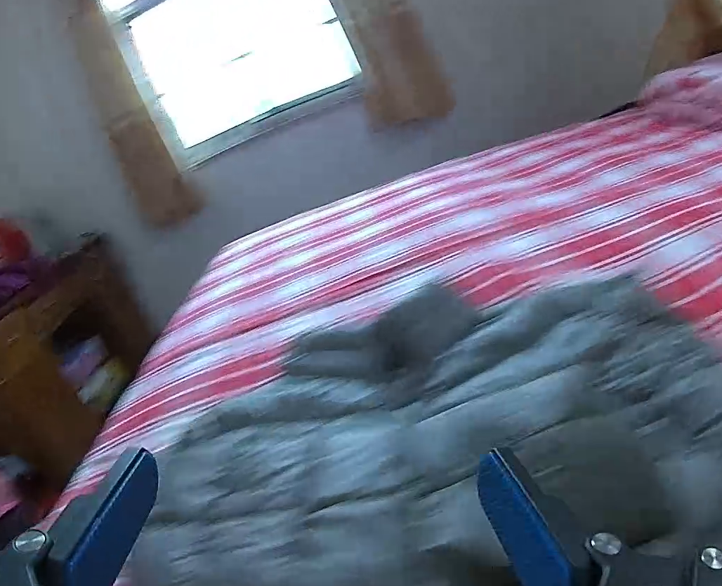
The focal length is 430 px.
Depth difference? the point at column 258, row 181 vs. the point at column 22, row 566. No need to be exact.
Answer:
~199 centimeters.
Depth difference? the point at column 61, row 493 vs. the point at column 667, row 316. No need to be exact.
Answer:
~91 centimeters.
Depth difference? the point at column 57, row 303 vs. the point at column 517, row 495. No need to be exact.
Answer:
~140 centimeters.
Depth difference? the point at column 213, row 99 vs. the brown wooden cabinet at column 30, row 367. No need to be exact.
Answer:
~73 centimeters.
Judging from the image, how far is the point at column 258, row 181 from the brown wooden cabinet at column 30, row 367? No need to be exact.
Answer:
~134 centimeters.
How far from the point at column 667, row 316 is the point at column 517, row 495? No need to be exact.
Answer:
~30 centimeters.
